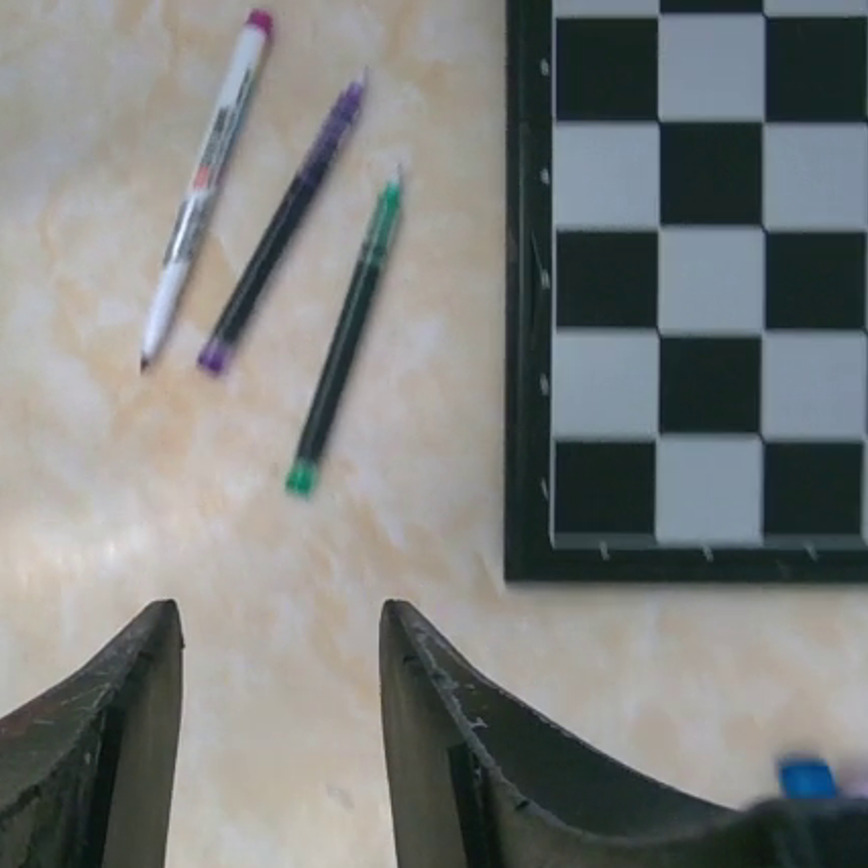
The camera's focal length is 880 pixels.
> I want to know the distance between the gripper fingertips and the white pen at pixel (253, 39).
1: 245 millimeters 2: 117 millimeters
1
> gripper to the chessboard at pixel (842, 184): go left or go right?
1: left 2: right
2
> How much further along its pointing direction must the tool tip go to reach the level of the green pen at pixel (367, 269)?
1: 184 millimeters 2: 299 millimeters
1
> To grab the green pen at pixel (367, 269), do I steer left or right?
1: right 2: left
1
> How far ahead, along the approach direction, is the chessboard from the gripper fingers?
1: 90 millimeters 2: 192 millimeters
2
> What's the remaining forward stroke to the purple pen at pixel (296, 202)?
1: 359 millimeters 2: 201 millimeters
2
